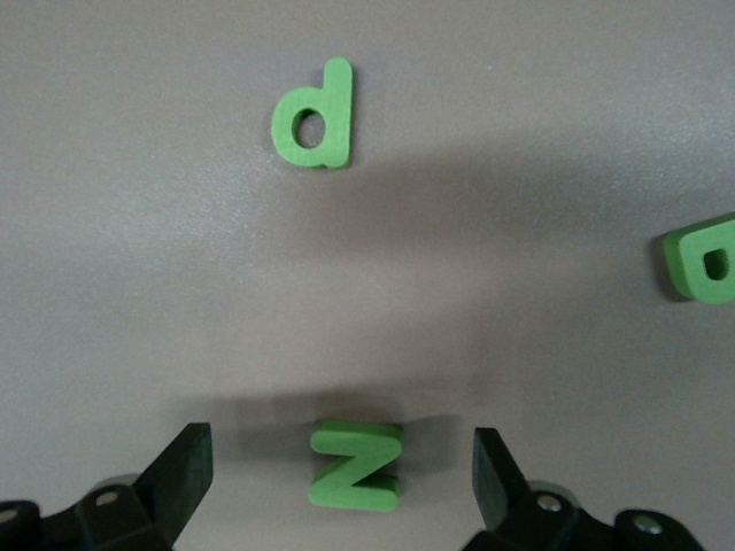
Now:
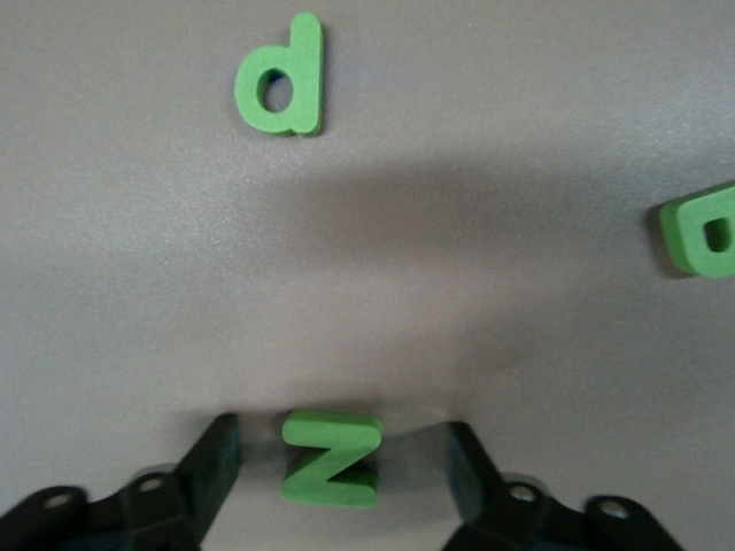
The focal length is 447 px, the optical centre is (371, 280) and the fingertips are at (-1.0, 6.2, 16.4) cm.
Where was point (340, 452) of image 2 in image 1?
[364, 460]
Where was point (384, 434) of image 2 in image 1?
[404, 442]
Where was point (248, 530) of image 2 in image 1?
[276, 530]
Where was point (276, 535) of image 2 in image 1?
[302, 534]
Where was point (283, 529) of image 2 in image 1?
[309, 529]
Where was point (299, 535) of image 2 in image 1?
[324, 535]
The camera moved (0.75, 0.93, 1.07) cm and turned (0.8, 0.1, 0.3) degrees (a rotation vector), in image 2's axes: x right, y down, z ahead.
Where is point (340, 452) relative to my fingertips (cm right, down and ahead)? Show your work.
Match in image 1: (364, 460)
Lens distortion: small
Corrected for the turn = (364, 460) rotated by (-0.8, -0.1, -0.3) degrees = (364, 467)
Shift in x = 364 − 340 = 24 px
Pixels from centre = 364 − 371 = -7 px
Depth = (focal length × move right − pixels from centre × move ahead) ÷ shift = (447 × 0.75 − (-7) × 1.07) ÷ 24 = (335.25 − (-7.49)) ÷ 24 = 342.74 ÷ 24 = 14.3 cm
Right of the camera = (x − centre x) × depth ÷ focal length = (340 − 371) × 14.3 ÷ 447 = -1.0 cm
Down from the camera = (y − centre y) × depth ÷ focal length = (452 − 280) × 14.3 ÷ 447 = 5.5 cm
From the fingertips = (right, down, depth) − fingertips = (-1.0, 5.5, 14.3) − (-1.0, 6.2, 16.4) = (0.0, -0.7, -2.1) cm
Is that point where the fingertips would close? yes
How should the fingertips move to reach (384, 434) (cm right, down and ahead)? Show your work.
Match in image 1: (404, 442)
Lens distortion: small
Corrected for the turn = (404, 442) rotated by (-0.8, -0.1, -0.3) degrees = (404, 449)
Shift in x = 404 − 384 = 20 px
Pixels from centre = 404 − 371 = 33 px
Depth = (focal length × move right − pixels from centre × move ahead) ÷ shift = (447 × 0.75 − 33 × 1.07) ÷ 20 = (335.25 − 35.31) ÷ 20 = 299.94 ÷ 20 = 15.0 cm
Right of the camera = (x − centre x) × depth ÷ focal length = (384 − 371) × 15.0 ÷ 447 = 0.4 cm
Down from the camera = (y − centre y) × depth ÷ focal length = (434 − 280) × 15.0 ÷ 447 = 5.2 cm
From the fingertips = (right, down, depth) − fingertips = (0.4, 5.2, 15.0) − (-1.0, 6.2, 16.4) = (1.4, -1.0, -1.4) cm
Is that point where the fingertips would close? maybe
